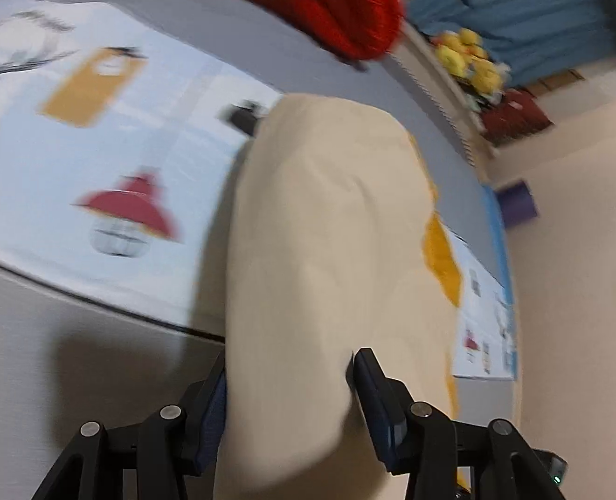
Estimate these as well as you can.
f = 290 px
[request] Which of these two is further from the camera: the pale blue printed runner at pixel (79, 150), the surface at (266, 213)?
[reply] pale blue printed runner at pixel (79, 150)
